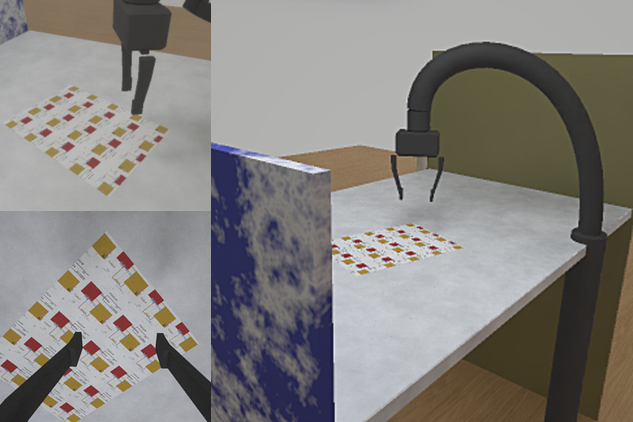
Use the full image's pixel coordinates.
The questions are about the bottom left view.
Operator: Give the depth of point <79, 230> relative to the camera.
Robot: 21.8 cm.
Operator: Who is nearer to the camera, point <181, 221> or point <111, 413>?
Robot: Point <181, 221>.
Operator: Depth estimate for point <122, 353>, please.
Robot: 28.7 cm.
Operator: Give an estimate of the distance between point <79, 230> and point <171, 306>.
Robot: 15.5 cm.
Operator: What's the distance from my viewpoint to point <171, 306>?
Robot: 25.0 cm.
Operator: Estimate depth: point <158, 270>.
Robot: 23.1 cm.
Operator: Based on this photo, what's the distance between point <181, 221> and point <75, 306>?
Robot: 17.1 cm.
Operator: Please give distance of point <111, 413> from point <158, 270>.
Robot: 27.6 cm.
